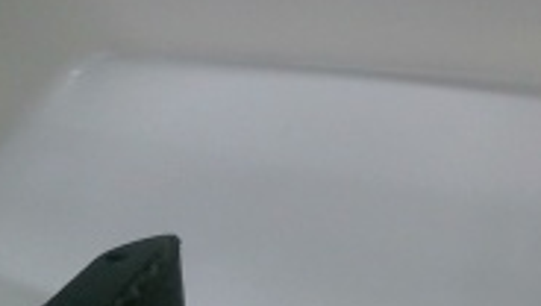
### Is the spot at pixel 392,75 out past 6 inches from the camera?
Yep.

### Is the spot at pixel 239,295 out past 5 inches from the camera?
Yep.

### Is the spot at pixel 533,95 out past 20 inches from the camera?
Nope.

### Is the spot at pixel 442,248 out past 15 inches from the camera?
Nope.

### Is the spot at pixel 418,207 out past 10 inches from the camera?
Nope.

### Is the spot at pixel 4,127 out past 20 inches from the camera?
Nope.

